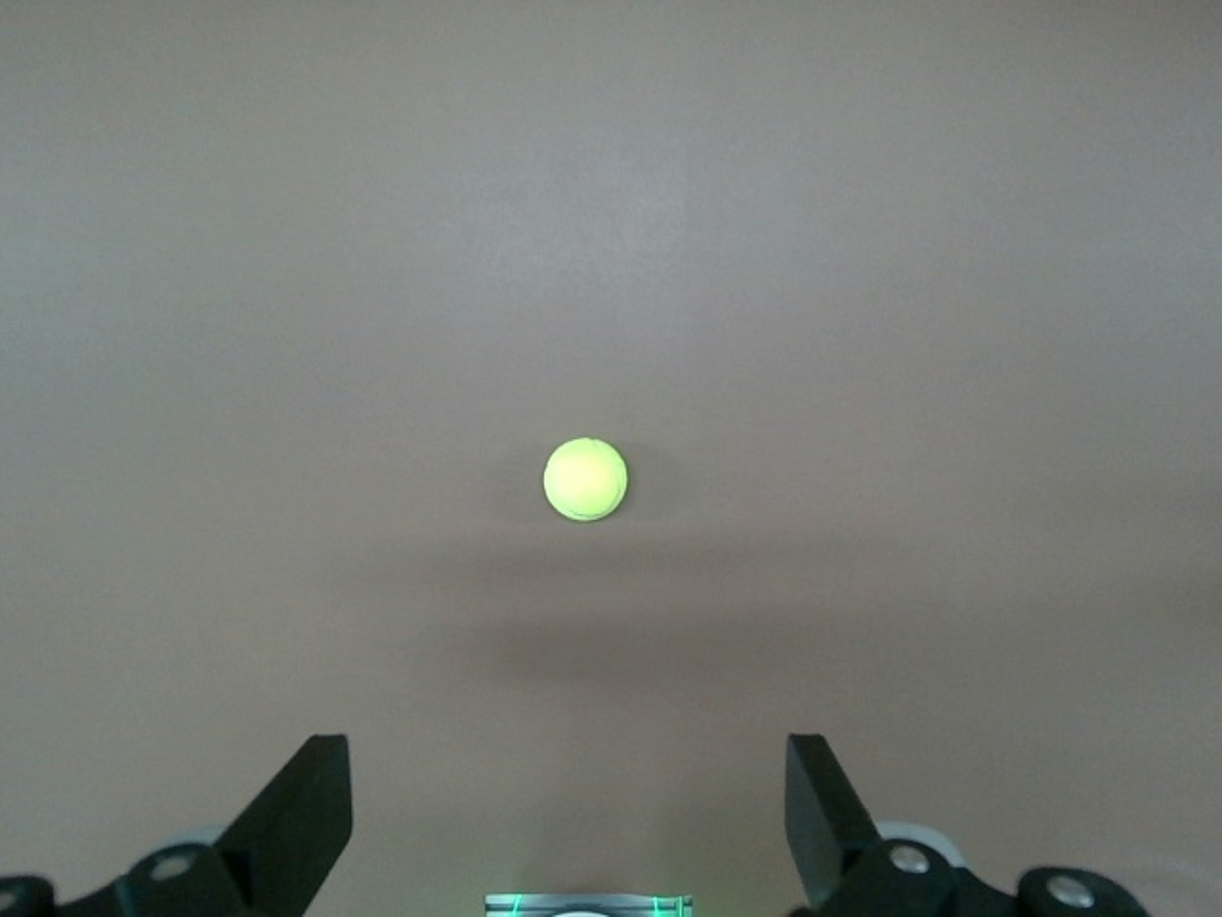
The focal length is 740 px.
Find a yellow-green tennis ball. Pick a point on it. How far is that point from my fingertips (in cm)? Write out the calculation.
Where the fingertips would meet: pixel (570, 746), depth ≈ 16.4 cm
Yellow-green tennis ball: pixel (587, 472), depth ≈ 57.0 cm
Forward = object depth − fingertip depth = 57.0 − 16.4 = 40.6 cm
Right of the fingertips ≈ -1.3 cm
Down from the fingertips ≈ -5.8 cm
Straight-line distance = √(forward² + right² + down²) = √(40.6² + (-1.3)² + (-5.8)²) = 41.0 cm
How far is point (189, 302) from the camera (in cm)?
60.2
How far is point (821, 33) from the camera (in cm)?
56.5
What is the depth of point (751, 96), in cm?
57.3
